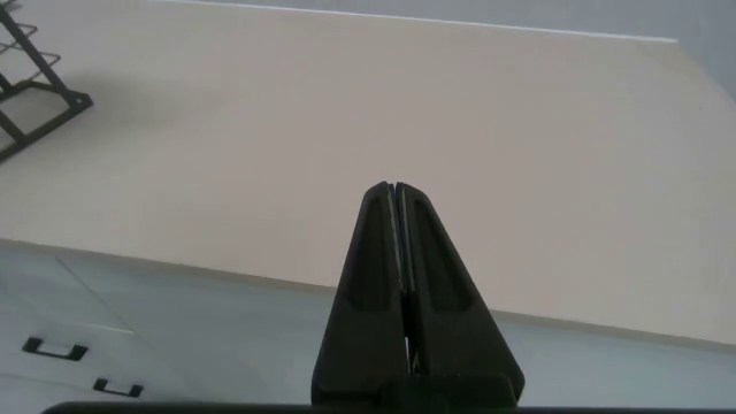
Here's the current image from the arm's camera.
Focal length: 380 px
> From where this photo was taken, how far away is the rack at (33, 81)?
53.0 cm
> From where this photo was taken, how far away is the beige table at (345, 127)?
49.9 cm
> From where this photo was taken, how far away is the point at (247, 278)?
35.5 cm
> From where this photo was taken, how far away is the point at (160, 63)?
59.3 cm
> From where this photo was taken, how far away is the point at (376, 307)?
7.6 cm
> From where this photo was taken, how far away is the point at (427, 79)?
58.2 cm
